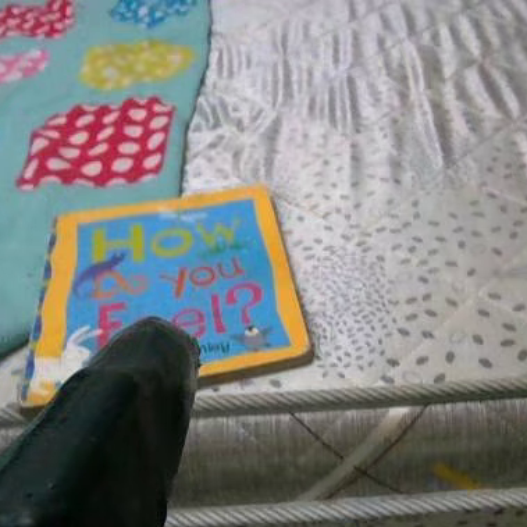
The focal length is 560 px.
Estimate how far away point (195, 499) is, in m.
0.343
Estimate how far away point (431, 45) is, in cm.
63.6
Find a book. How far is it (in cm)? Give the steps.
Position in the image: (160, 292)
Edges: (38, 312), (291, 272)
Size in the image = √((291 − 38)² + (312 − 272)²) = 256 px
Actual size ≈ 17.2 cm
Depth = focal length × actual size / size in the image = 560 × 17.2 / 256 = 37.6 cm
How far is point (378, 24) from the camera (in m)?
0.690
